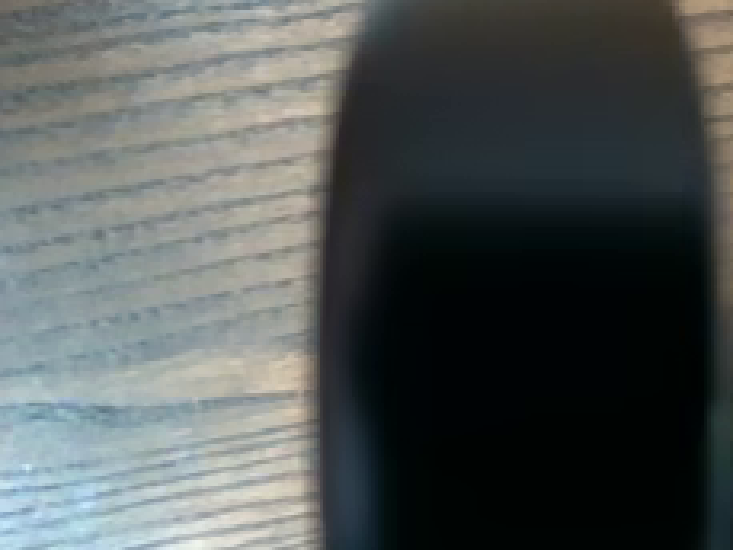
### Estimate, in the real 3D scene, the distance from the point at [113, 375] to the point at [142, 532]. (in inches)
Around 1.7 in, point to point.

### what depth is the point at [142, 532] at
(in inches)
Approximately 9.6 in.

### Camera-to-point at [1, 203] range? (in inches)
Close to 7.8 in.

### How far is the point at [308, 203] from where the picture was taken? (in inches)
Its depth is about 8.8 in.

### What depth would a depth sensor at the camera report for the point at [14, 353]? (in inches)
It's about 8.3 in away.

